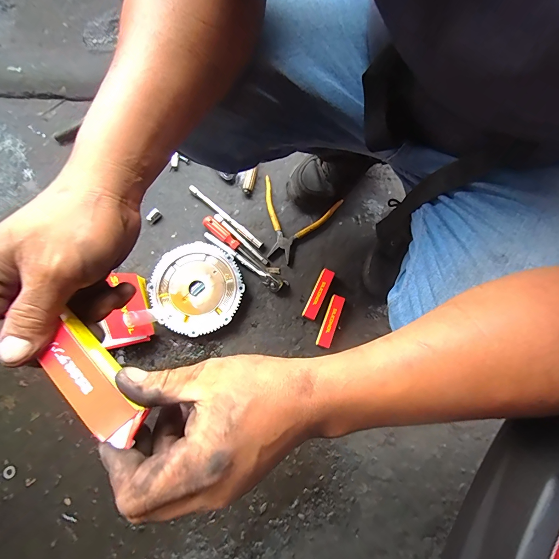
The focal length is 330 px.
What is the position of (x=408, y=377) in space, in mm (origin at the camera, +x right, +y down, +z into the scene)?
(83, 63, 209)

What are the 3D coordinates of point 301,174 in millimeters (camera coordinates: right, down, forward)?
(45, -220, 681)

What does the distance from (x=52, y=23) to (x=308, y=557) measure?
52.46 inches

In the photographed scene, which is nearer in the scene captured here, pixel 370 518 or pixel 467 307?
pixel 467 307

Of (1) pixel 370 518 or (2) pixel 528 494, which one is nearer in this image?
(2) pixel 528 494

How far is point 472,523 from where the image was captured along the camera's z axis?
0.261 metres

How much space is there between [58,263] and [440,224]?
332mm

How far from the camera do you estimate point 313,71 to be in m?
0.340

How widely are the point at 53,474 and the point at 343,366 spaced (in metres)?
0.674

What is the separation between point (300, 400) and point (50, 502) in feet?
2.177

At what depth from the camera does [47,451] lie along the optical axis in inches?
24.25

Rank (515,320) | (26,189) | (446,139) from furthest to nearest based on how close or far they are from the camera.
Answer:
(26,189) → (446,139) → (515,320)

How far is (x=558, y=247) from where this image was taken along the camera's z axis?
27.8 cm

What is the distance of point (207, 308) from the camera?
655mm

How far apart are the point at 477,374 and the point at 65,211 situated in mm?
273

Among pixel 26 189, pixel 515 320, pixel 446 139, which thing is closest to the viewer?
pixel 515 320

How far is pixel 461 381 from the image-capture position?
20.5 cm

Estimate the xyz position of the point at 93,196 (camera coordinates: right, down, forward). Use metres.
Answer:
(-0.118, -0.053, 0.207)

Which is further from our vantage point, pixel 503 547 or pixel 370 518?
pixel 370 518

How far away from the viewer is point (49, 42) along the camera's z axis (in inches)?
32.47

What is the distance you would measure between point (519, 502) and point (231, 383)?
0.218 meters

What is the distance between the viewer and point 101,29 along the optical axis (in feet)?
2.762

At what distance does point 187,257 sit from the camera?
67.9 centimetres
